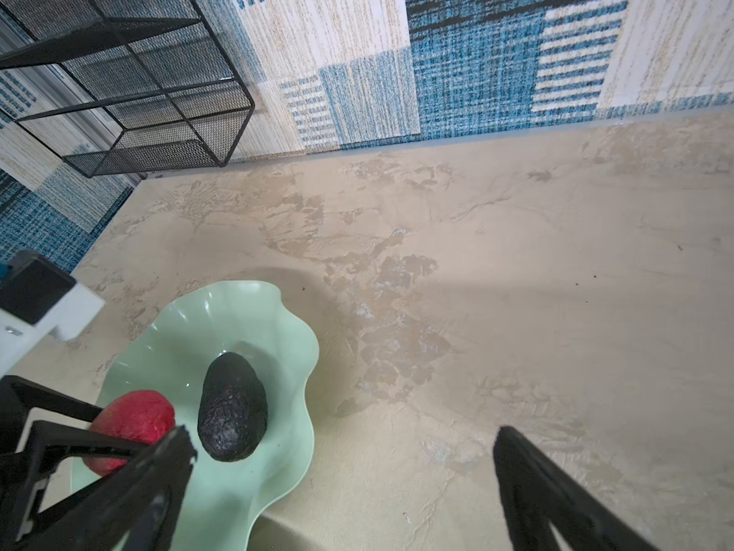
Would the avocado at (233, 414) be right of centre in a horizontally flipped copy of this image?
Yes.

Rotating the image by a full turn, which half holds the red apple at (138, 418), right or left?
Left.

